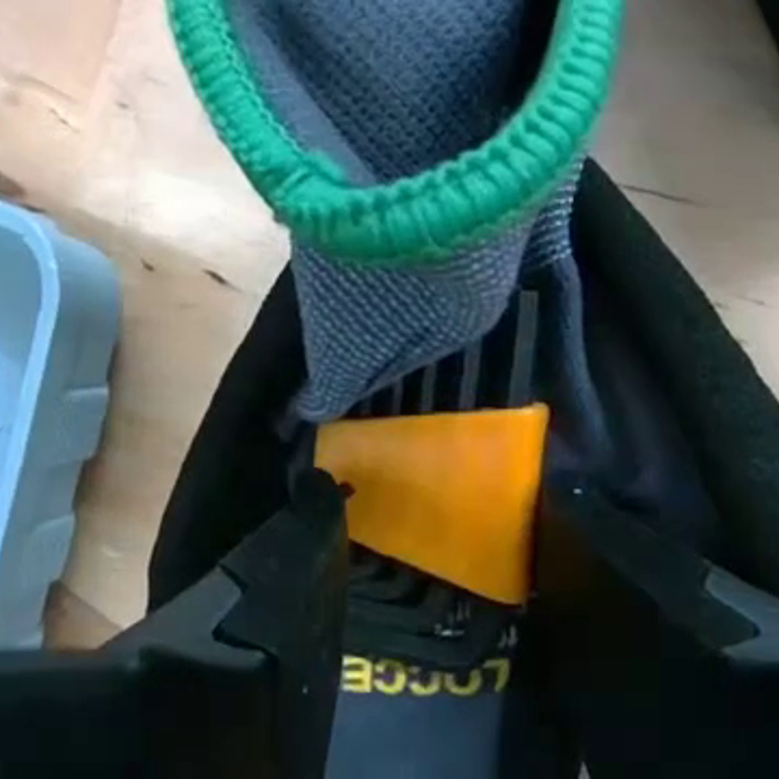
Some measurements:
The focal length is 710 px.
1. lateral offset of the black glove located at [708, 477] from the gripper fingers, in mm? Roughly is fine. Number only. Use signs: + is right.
31
